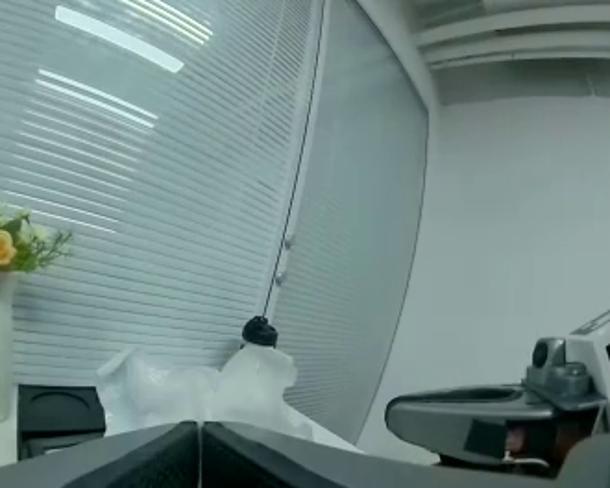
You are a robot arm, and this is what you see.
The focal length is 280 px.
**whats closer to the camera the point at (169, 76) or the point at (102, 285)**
the point at (102, 285)

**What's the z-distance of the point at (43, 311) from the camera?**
33.1 centimeters

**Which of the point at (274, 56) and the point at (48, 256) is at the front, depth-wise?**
the point at (48, 256)

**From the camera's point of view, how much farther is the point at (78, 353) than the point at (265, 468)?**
31.9 centimeters

